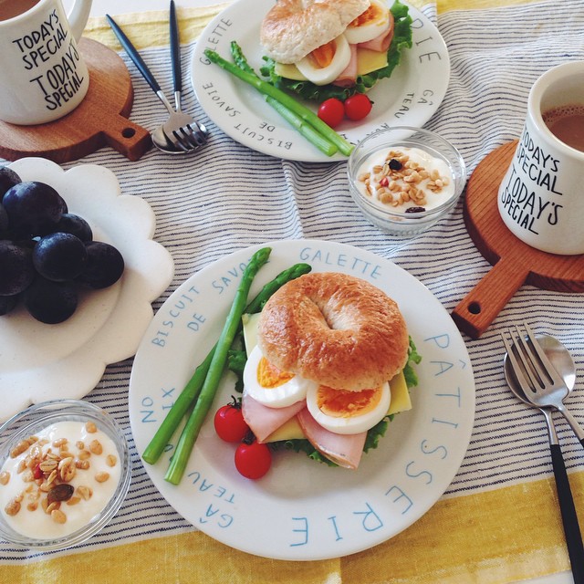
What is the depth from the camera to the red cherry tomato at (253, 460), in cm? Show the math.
Edge pixels: (254, 441), (254, 480)
Real size parallel to the image plane: about 2.5 cm
Size in the image = 480 - 441 = 39 px
Focal length: about 780 px
Depth = focal length * real size / size in the image = 780 * 2.5 / 39 = 50.0 cm
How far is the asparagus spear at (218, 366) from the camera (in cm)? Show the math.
Edge pixels: (262, 248), (171, 482)
Real size parallel to the image plane: about 17.1 cm
Size in the image = sqrt((262 - 171)^2 + (482 - 248)^2) = 251 px
Depth = focal length * real size / size in the image = 780 * 17.1 / 251 = 53.1 cm
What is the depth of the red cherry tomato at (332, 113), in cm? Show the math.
Edge pixels: (332, 98), (332, 128)
Real size parallel to the image plane: about 2.6 cm
Size in the image = 128 - 98 = 30 px
Depth = focal length * real size / size in the image = 780 * 2.6 / 30 = 67.6 cm
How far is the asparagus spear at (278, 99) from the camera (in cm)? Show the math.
Edge pixels: (208, 49), (351, 150)
Real size parallel to the image plane: about 15.4 cm
Size in the image = sqrt((351 - 208)^2 + (150 - 49)^2) = 175 px
Depth = focal length * real size / size in the image = 780 * 15.4 / 175 = 68.6 cm
